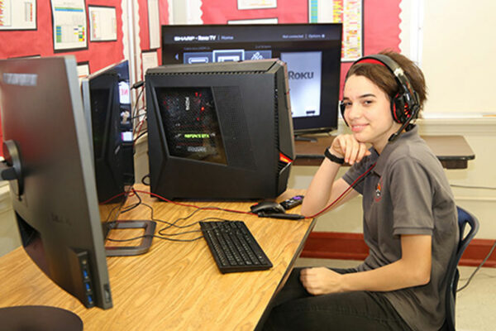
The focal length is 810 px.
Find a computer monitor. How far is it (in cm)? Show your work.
Position in the image: (112, 149)
Endpoints: (104, 68), (126, 255)
Apparent span = sqrt((126 - 104)**2 + (255 - 68)**2) = 188 px
Actual span ~ 54.6 cm
Distance = focal length * actual span / apparent span = 810 * 54.6 / 188 = 235.2 cm
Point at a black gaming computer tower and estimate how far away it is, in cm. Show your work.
Position in the image: (220, 131)
Endpoints: (149, 132), (291, 127)
Apparent span = sqrt((291 - 149)**2 + (132 - 127)**2) = 142 px
Actual span ~ 48.3 cm
Distance = focal length * actual span / apparent span = 810 * 48.3 / 142 = 275.5 cm
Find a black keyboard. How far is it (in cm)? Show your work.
Position in the image: (234, 247)
Endpoints: (200, 222), (265, 269)
Apparent span = sqrt((265 - 200)**2 + (269 - 222)**2) = 80 px
Actual span ~ 23.3 cm
Distance = focal length * actual span / apparent span = 810 * 23.3 / 80 = 235.9 cm
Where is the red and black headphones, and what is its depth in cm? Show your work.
Position in the image: (403, 97)
Endpoints: (374, 55), (409, 122)
Apparent span = sqrt((409 - 374)**2 + (122 - 55)**2) = 76 px
Actual span ~ 22.1 cm
Distance = focal length * actual span / apparent span = 810 * 22.1 / 76 = 235.5 cm
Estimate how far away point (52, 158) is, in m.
1.730
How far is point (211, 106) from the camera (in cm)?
273.2
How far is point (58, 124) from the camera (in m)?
1.686
